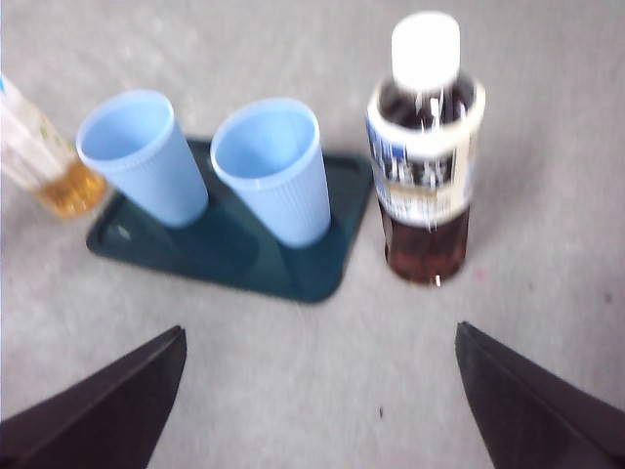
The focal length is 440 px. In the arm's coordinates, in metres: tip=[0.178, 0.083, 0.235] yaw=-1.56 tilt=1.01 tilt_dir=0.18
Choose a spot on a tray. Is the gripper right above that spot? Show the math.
Tray: at (227, 248)
Where the gripper would land: (405, 460)
Offset right in the picture ≈ -0.143 m
Offset up in the picture ≈ 0.178 m
Picture right, in the arm's axes = (cos(yaw), sin(yaw)) = (cos(-1.56), sin(-1.56)) = (0.011, -1.000)
Picture up, in the arm's axes = (-sin(yaw), cos(yaw)) = (1.000, 0.011)
Move = offset right * picture right + offset up * picture up = -0.143 * (0.011, -1.000) + 0.178 * (1.000, 0.011) = (0.176, 0.145) m
Target = tip + move = (0.178, 0.083) + (0.176, 0.145) = (0.354, 0.228) m
Distance to move = sqrt(0.176^2 + 0.145^2) = 0.228 m
Lined up (within 0.02 m)? 0.228 >= 0.02, so no
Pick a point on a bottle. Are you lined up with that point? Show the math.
Bottle: at (424, 111)
Where the gripper would land: (405, 460)
Offset right in the picture ≈ 0.041 m
Offset up in the picture ≈ 0.125 m
Picture right, in the arm's axes = (cos(yaw), sin(yaw)) = (cos(-1.56), sin(-1.56)) = (0.011, -1.000)
Picture up, in the arm's axes = (-sin(yaw), cos(yaw)) = (1.000, 0.011)
Move = offset right * picture right + offset up * picture up = 0.041 * (0.011, -1.000) + 0.125 * (1.000, 0.011) = (0.125, -0.040) m
Target = tip + move = (0.178, 0.083) + (0.125, -0.040) = (0.303, 0.043) m
Distance to move = sqrt(0.125^2 + (-0.040)^2) = 0.131 m
Lined up (within 0.02 m)? 0.131 >= 0.02, so no
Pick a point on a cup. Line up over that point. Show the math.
Cup: at (131, 141)
Where the gripper would land: (405, 460)
Offset right in the picture ≈ -0.210 m
Offset up in the picture ≈ 0.254 m
Picture right, in the arm's axes = (cos(yaw), sin(yaw)) = (cos(-1.56), sin(-1.56)) = (0.011, -1.000)
Picture up, in the arm's axes = (-sin(yaw), cos(yaw)) = (1.000, 0.011)
Move = offset right * picture right + offset up * picture up = -0.210 * (0.011, -1.000) + 0.254 * (1.000, 0.011) = (0.252, 0.213) m
Target = tip + move = (0.178, 0.083) + (0.252, 0.213) = (0.430, 0.296) m
Distance to move = sqrt(0.252^2 + 0.213^2) = 0.330 m
Lined up to begin with (within 0.02 m)? 0.330 >= 0.02, so no
